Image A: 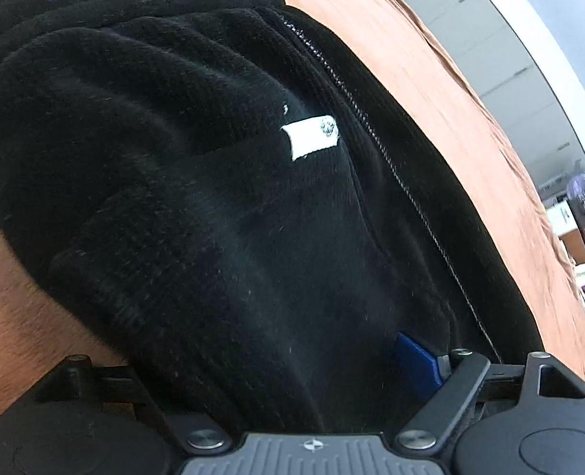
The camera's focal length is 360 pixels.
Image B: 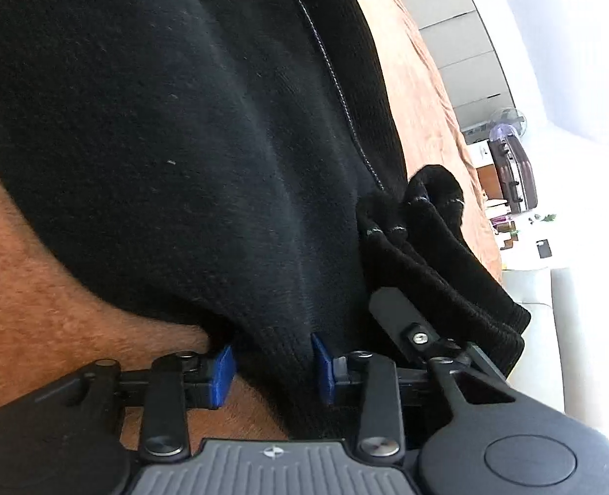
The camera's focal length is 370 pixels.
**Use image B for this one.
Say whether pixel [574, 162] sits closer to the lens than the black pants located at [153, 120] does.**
No

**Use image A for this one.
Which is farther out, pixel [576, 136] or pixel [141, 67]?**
Pixel [576, 136]

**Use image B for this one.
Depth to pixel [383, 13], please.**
667 millimetres

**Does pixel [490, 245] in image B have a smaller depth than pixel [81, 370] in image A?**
No

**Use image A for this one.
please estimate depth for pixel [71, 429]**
55 millimetres

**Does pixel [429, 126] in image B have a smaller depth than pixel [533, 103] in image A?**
Yes

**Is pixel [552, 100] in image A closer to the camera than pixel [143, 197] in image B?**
No

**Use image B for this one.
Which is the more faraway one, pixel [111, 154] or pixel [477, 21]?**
Pixel [477, 21]

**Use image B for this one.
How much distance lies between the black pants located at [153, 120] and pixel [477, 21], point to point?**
3393 millimetres

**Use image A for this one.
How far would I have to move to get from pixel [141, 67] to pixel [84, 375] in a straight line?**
89 millimetres

